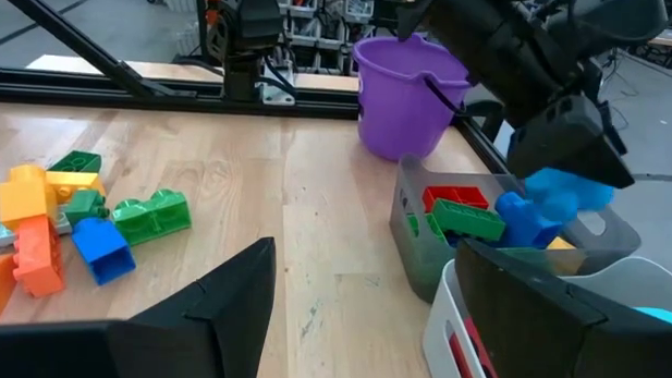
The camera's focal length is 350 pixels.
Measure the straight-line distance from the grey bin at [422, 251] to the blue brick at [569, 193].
around 13.2 centimeters
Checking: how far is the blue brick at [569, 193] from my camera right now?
around 29.4 centimeters
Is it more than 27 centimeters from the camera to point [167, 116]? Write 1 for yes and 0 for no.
1
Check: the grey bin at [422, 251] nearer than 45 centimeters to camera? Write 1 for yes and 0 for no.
1
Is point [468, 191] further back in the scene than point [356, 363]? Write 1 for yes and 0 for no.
1
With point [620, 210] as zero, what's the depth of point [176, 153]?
around -157.7 centimeters
